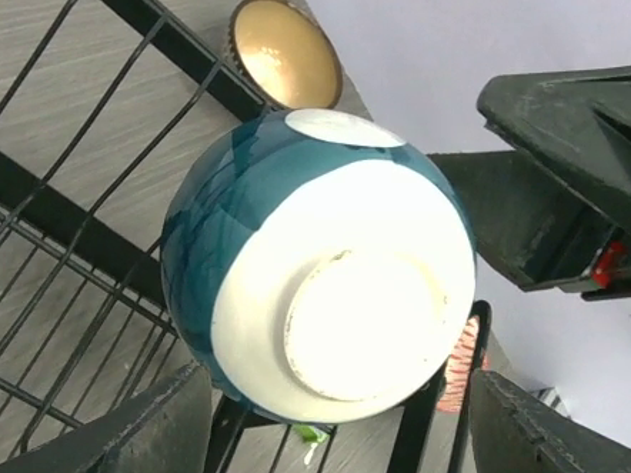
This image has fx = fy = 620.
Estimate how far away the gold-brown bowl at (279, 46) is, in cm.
52.0
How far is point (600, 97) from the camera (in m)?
0.20
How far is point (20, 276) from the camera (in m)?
0.40
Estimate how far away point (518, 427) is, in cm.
10.0
